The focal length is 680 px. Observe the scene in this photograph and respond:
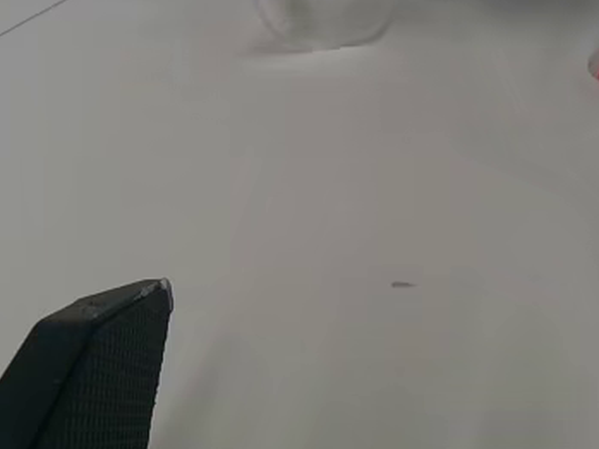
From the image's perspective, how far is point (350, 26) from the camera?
1.018 feet

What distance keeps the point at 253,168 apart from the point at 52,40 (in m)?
0.138

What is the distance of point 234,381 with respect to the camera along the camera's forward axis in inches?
6.90

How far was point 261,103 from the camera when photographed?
0.899 feet

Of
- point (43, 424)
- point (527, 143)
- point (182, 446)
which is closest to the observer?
point (43, 424)

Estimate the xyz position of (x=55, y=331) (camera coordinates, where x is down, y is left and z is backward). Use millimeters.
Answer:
(12, 28, -78)

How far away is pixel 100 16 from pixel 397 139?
0.170 metres

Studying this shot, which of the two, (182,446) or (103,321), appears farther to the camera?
(182,446)

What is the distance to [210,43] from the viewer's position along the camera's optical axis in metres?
0.313

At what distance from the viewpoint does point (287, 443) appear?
6.37 inches

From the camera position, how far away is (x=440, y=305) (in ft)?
0.628

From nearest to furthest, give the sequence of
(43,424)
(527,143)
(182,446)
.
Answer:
1. (43,424)
2. (182,446)
3. (527,143)

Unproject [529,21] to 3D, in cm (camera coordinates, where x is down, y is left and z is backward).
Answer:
(-9.7, -11.0, -32.0)

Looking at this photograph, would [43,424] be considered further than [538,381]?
No

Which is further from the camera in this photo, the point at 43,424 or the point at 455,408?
the point at 455,408

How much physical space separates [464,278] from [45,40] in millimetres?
225

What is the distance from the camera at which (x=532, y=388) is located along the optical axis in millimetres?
168

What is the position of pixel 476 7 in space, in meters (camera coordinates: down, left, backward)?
(-0.107, -0.087, -0.331)

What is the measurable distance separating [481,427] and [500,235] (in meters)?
0.072

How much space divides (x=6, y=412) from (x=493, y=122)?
0.229 meters

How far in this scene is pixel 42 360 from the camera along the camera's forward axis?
0.073 metres

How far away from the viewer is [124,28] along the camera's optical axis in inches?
12.78

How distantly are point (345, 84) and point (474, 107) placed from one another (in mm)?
53
